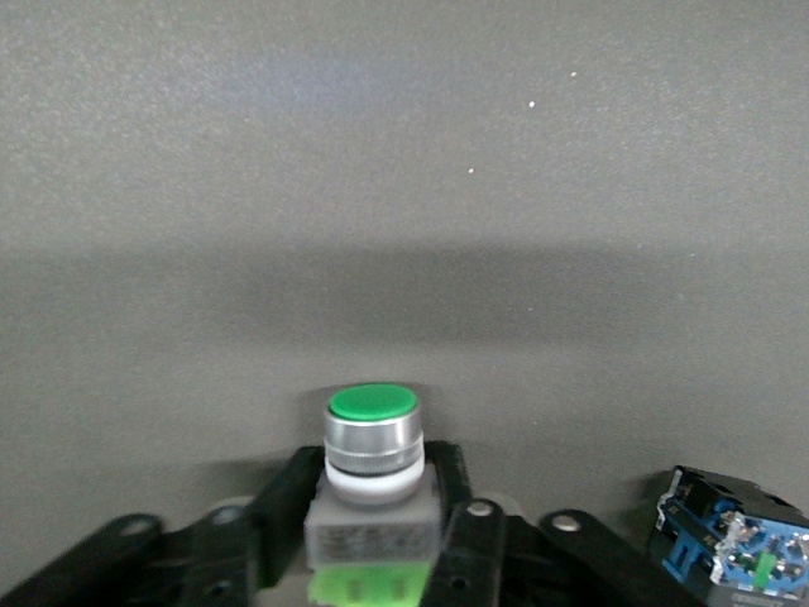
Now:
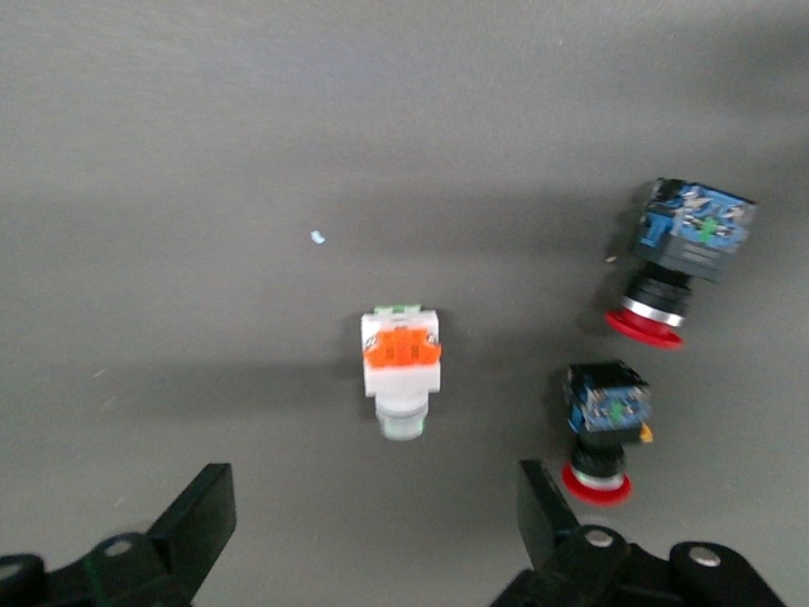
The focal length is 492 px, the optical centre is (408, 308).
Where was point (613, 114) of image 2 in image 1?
[608, 393]
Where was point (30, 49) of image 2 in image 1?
out of view
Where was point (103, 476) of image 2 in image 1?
out of view
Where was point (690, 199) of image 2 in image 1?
[732, 529]
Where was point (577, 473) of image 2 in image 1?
out of view
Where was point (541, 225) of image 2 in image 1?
hidden
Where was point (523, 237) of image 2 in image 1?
hidden
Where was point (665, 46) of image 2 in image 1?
[672, 308]
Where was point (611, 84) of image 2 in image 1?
[602, 356]
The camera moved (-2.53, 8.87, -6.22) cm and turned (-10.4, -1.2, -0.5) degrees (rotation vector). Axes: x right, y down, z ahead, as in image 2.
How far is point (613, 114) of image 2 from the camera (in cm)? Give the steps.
In image 1: (608, 393)
Lens distortion: small
With the camera's turn undone = (608, 393) rotated by (10.4, 1.2, 0.5) degrees = (617, 305)
Disparity in y = 305 − 114 = 191 px
Pixels from centre = 305 − 308 = -3 px
Depth = (focal length × move down − pixels from centre × move ahead) ÷ disparity = (492 × 8.87 − (-3) × (-6.22)) ÷ 191 = (4364.04 − 18.66) ÷ 191 = 4345.38 ÷ 191 = 22.8 cm
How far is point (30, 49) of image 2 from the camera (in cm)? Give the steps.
In image 1: out of view, so can't triangulate
Depth by eye ≈ 19.4 cm
